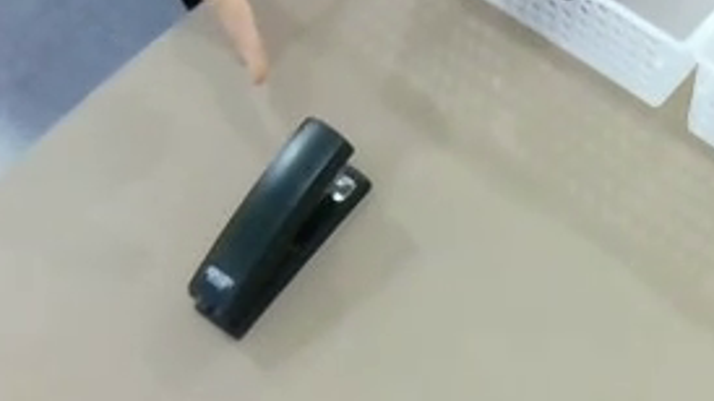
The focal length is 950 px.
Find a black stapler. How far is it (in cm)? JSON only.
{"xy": [311, 188], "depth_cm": 48.4}
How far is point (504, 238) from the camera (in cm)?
53.3
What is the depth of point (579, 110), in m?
0.570
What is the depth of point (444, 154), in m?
0.554
